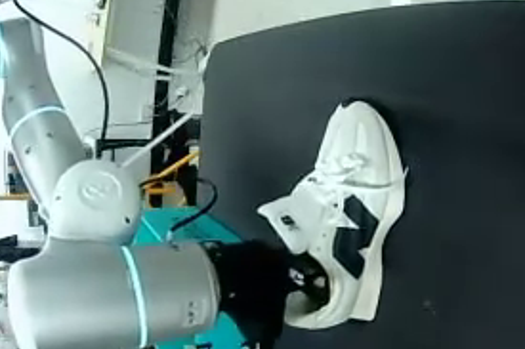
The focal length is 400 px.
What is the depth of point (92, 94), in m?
2.945
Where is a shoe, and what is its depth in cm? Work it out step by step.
Position in the image: (338, 216)
Endpoints: (299, 327), (359, 102)
Span in pixels = √((359 - 299)² + (327 - 102)²) = 233 px
Real span ≈ 28.5 cm
Depth = focal length × real span / span in pixels = 400 × 28.5 / 233 = 48.9 cm
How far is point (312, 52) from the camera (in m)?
0.581
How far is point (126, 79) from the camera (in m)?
3.085
